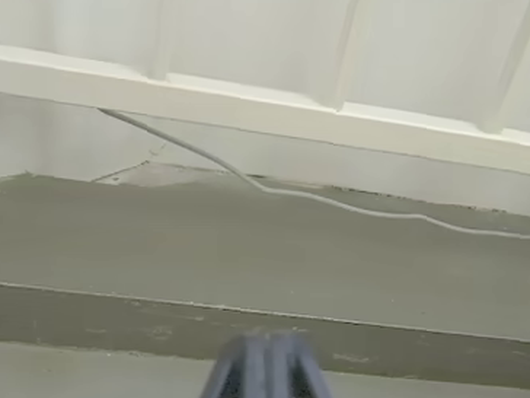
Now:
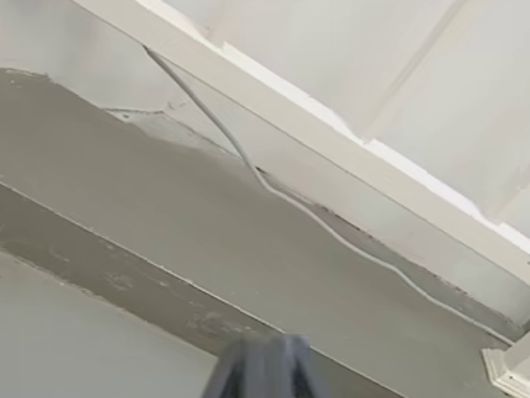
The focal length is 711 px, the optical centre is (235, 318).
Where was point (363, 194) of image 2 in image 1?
[363, 158]
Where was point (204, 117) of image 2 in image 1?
[184, 149]
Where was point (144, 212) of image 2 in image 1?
[158, 258]
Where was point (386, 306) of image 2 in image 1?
[425, 255]
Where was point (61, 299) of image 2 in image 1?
[112, 368]
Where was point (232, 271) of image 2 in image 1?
[260, 281]
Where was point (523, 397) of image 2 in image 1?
out of view
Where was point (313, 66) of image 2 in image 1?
[266, 59]
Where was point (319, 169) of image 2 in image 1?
[311, 152]
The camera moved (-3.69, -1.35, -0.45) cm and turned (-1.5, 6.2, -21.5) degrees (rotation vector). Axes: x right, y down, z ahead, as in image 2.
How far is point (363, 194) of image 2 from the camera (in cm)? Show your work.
Match in image 1: (363, 158)
Lens distortion: small
Corrected for the turn = (363, 158) rotated by (1.5, -6.2, 21.5) degrees = (339, 185)
Parallax in x = 339 - 363 = -24 px
Pixels from centre = 339 - 235 = 104 px
Depth = (focal length * move right - pixels from centre * move ahead) / parallax = (711 * (-3.69) - 104 * (-0.45)) / (-24) = (-2623.59 - (-46.8)) / (-24) = -2576.79 / (-24) = 107.4 cm
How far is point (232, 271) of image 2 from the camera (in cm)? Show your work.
Match in image 1: (260, 281)
Lens distortion: small
Corrected for the turn = (260, 281) rotated by (1.5, -6.2, 21.5) degrees = (200, 260)
Parallax in x = 200 - 232 = -32 px
Pixels from centre = 200 - 235 = -35 px
Depth = (focal length * move right - pixels from centre * move ahead) / parallax = (711 * (-3.69) - (-35) * (-0.45)) / (-32) = (-2623.59 - 15.75) / (-32) = -2639.34 / (-32) = 82.5 cm
